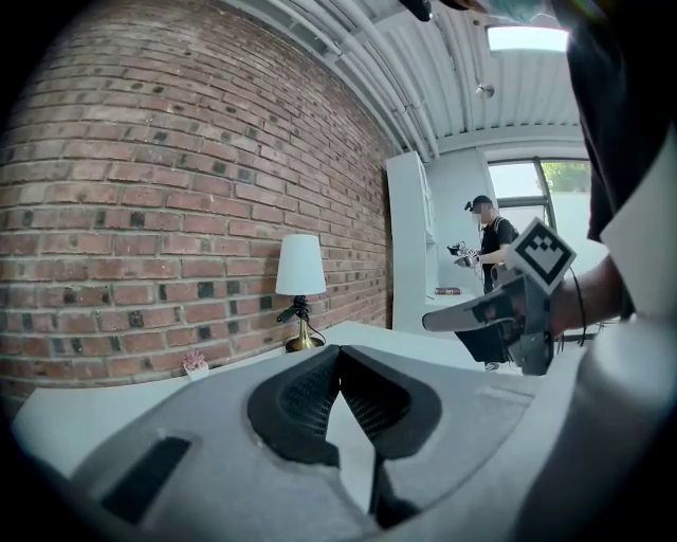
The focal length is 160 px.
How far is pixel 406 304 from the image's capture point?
3.694 ft

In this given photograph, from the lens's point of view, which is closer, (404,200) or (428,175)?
(404,200)

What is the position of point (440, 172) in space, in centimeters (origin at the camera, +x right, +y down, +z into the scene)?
(144.8, -141.0, 186.4)

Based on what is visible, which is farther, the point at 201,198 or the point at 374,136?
the point at 374,136

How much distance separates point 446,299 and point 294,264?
1.238 m

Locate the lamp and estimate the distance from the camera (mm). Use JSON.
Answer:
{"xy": [300, 286], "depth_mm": 435}

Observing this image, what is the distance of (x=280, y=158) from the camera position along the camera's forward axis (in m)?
0.516

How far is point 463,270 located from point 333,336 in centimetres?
201.2

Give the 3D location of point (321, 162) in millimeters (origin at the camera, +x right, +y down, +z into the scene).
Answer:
(-90, -517, 681)

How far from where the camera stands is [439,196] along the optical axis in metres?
1.909

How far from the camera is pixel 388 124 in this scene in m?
1.417

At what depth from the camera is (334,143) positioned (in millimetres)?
759

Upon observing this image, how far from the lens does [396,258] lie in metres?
1.168

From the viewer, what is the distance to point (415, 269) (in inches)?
42.76

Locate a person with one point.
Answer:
(489, 249)

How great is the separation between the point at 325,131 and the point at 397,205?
0.730 metres

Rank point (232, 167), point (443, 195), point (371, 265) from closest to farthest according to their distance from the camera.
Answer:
point (232, 167) → point (371, 265) → point (443, 195)

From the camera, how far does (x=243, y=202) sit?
42.9cm

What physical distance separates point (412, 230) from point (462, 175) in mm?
1670
